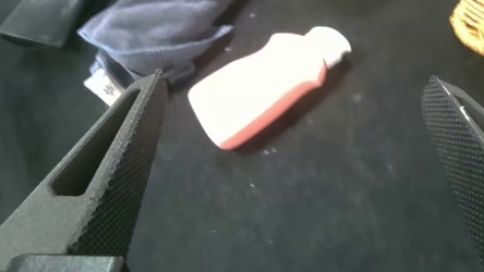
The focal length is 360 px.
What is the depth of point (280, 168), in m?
0.239
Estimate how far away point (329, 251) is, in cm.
20.8
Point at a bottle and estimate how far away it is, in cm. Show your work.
Pixel: (244, 95)
Endpoints: (202, 124), (339, 33)
Apparent size = √((339 − 202)² + (124 − 33)²) = 164 px
Real size ≈ 11.5 cm
Distance from the camera = focal length × real size / apparent size = 360 × 11.5 / 164 = 25.2 cm
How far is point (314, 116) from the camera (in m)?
0.249
